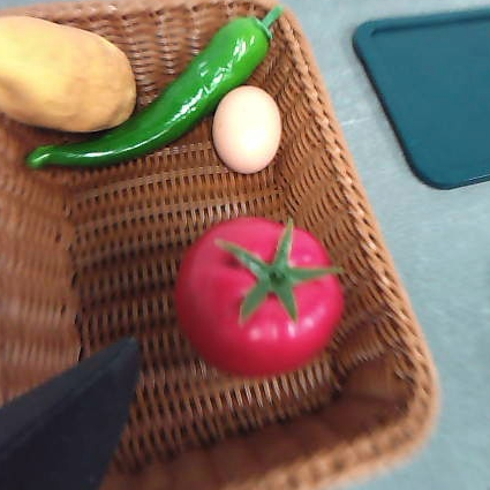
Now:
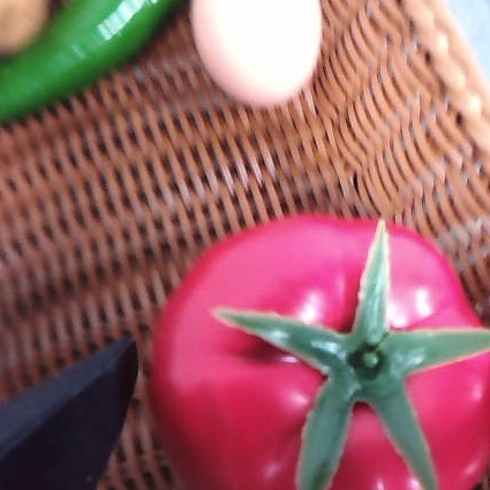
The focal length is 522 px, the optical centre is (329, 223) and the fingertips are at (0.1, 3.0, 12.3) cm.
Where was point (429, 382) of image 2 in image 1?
[303, 290]
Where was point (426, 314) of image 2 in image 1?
[306, 264]
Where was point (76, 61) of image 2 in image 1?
[146, 138]
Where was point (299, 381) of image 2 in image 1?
[247, 280]
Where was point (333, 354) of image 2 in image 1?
[263, 272]
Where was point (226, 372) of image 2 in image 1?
[216, 272]
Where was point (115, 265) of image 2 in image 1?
[151, 249]
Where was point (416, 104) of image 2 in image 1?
[323, 179]
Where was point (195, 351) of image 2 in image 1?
[204, 262]
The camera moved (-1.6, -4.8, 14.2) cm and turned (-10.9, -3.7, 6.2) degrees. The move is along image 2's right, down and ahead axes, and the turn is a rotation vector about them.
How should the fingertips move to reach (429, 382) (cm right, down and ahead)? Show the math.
Same point in image 1: (303, 290)
Lens distortion: small
Without the rotation = (303, 290) rotated by (10.9, 3.7, -6.2) degrees = (339, 191)
Shift in y = 191 - 382 = -191 px
Pixels from centre = 191 - 223 = -32 px
Depth = (focal length · move down - pixels from centre · move ahead) / shift = (522 · (-4.8) - (-32) · 14.2) / (-191) = (-2505.6 - (-454.4)) / (-191) = -2051.2 / (-191) = 10.7 cm
Right of the camera = (x - centre x) · depth / focal length = (429 - 329) · 10.7 / 522 = 2.0 cm
Down from the camera = (y - centre y) · depth / focal length = (382 - 223) · 10.7 / 522 = 3.3 cm
From the fingertips = (right, down, depth) - fingertips = (2.0, 3.3, 10.7) - (0.1, 3.0, 12.3) = (1.9, 0.3, -1.6) cm
If I closed now, would that point be between the fingertips? yes
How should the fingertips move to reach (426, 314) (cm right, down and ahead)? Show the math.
Same point in image 1: (306, 264)
Lens distortion: small
Without the rotation = (306, 264) rotated by (10.9, 3.7, -6.2) degrees = (339, 165)
Shift in y = 165 - 314 = -149 px
Pixels from centre = 165 - 223 = -58 px
Depth = (focal length · move down - pixels from centre · move ahead) / shift = (522 · (-4.8) - (-58) · 14.2) / (-149) = (-2505.6 - (-823.6)) / (-149) = -1682 / (-149) = 11.3 cm
Right of the camera = (x - centre x) · depth / focal length = (426 - 329) · 11.3 / 522 = 2.1 cm
Down from the camera = (y - centre y) · depth / focal length = (314 - 223) · 11.3 / 522 = 2.0 cm
From the fingertips = (right, down, depth) - fingertips = (2.1, 2.0, 11.3) - (0.1, 3.0, 12.3) = (2.0, -1.0, -1.0) cm
If I closed now, would that point be between the fingertips? maybe
